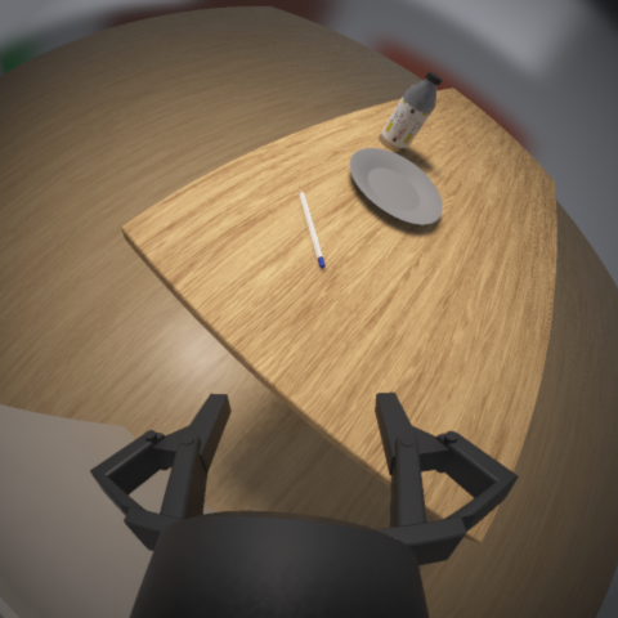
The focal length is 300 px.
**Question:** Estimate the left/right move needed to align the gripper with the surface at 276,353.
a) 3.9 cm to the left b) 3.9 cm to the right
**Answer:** a

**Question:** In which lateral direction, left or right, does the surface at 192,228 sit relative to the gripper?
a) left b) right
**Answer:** a

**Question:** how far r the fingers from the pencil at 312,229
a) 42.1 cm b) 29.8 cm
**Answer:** b

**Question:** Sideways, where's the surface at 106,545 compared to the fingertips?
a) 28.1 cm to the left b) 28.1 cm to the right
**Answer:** a

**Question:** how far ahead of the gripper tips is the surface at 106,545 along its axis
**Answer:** 2.1 cm.

